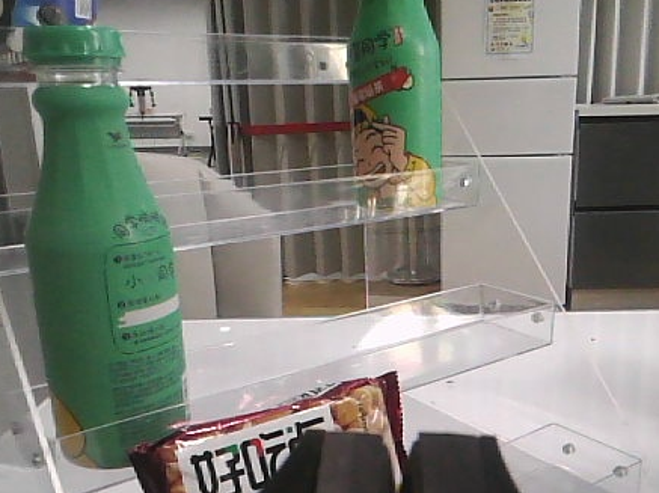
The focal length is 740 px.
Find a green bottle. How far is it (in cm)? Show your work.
Position in the image: (100, 260)
Edges: (72, 23), (126, 460)
Size in pixels = √((126 - 72)² + (460 - 23)²) = 440 px
Actual size ≈ 19.7 cm
Depth = focal length × actual size / size in pixels = 740 × 19.7 / 440 = 33.1 cm
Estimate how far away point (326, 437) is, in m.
0.111
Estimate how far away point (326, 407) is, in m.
0.375
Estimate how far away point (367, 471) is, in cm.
10.4
